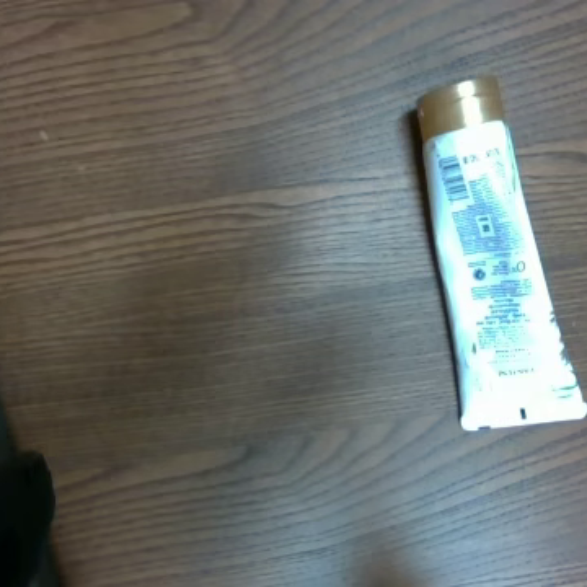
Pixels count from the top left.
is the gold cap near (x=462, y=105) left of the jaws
No
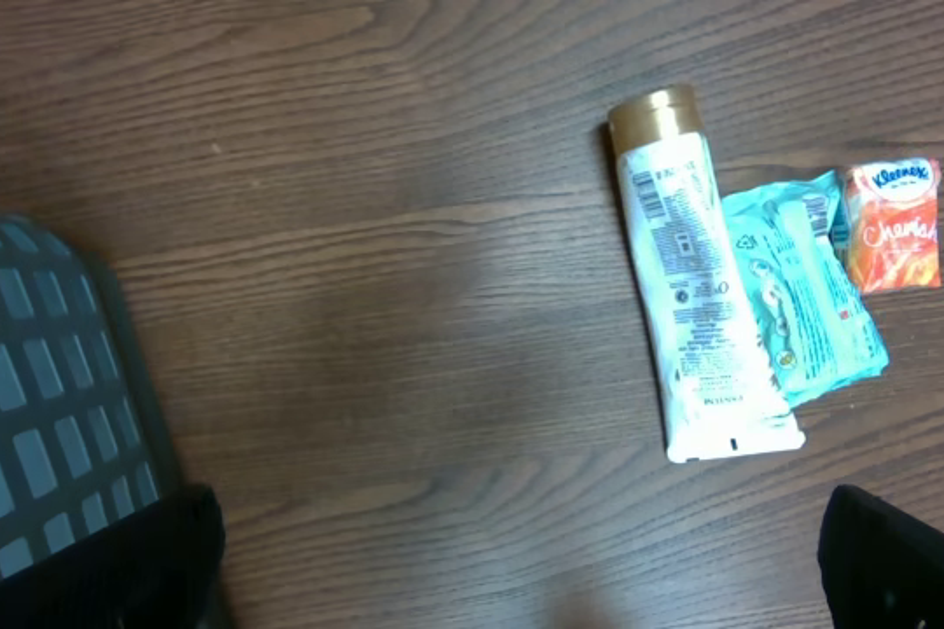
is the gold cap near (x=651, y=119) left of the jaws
No
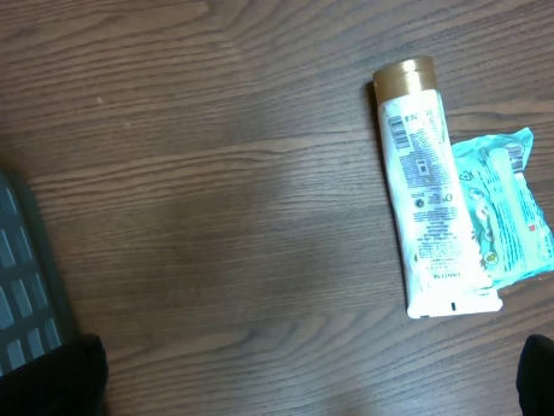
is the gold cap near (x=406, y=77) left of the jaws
No
